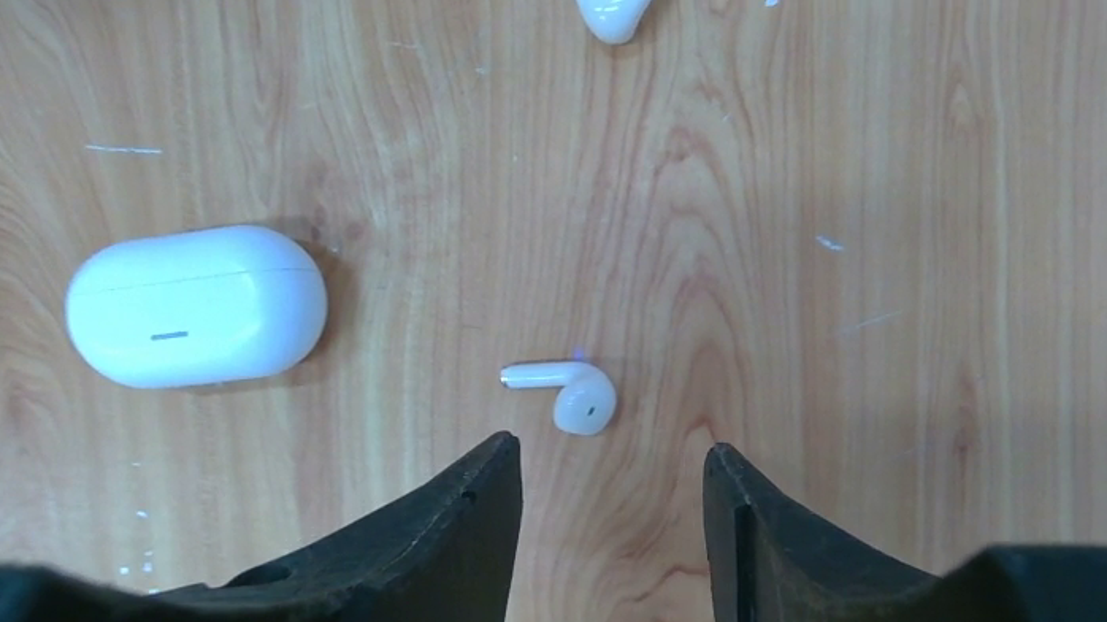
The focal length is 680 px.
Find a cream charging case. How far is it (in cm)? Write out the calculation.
Position in the image: (192, 305)
Endpoints: (66, 323), (326, 292)
Apparent span = √((326 − 66)² + (323 − 292)²) = 262 px
Physical span ≈ 6.6 cm
Distance = focal length × physical span / apparent span = 680 × 6.6 / 262 = 17.1 cm
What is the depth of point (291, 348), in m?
0.176
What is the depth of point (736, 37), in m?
0.177
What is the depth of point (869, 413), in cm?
17.9
